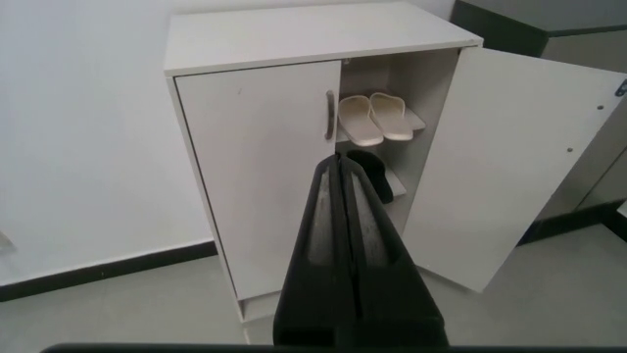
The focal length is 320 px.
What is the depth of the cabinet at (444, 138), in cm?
56.6
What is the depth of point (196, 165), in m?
0.555
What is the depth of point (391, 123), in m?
0.755
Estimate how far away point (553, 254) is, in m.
1.293
